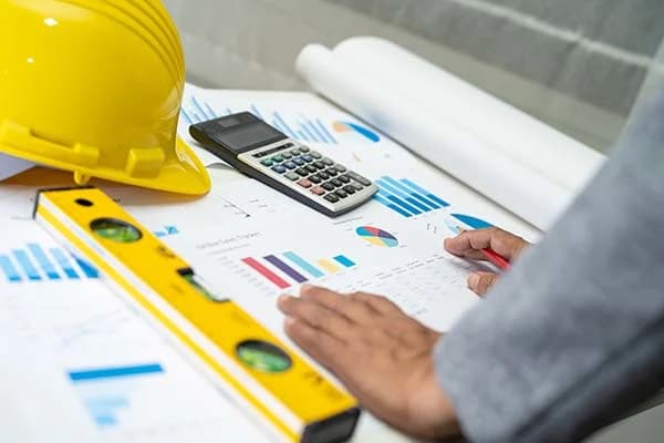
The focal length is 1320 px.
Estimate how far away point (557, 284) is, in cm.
83.7
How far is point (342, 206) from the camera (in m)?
1.109
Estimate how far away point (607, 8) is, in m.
1.391
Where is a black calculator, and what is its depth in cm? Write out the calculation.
Pixel: (284, 163)
Edges: (192, 125), (366, 201)
Span in pixels = √((366 − 192)² + (201 − 125)²) = 190 px
Actual span ≈ 16.5 cm
Depth = focal length × actual span ÷ span in pixels = 1320 × 16.5 ÷ 190 = 114.6 cm
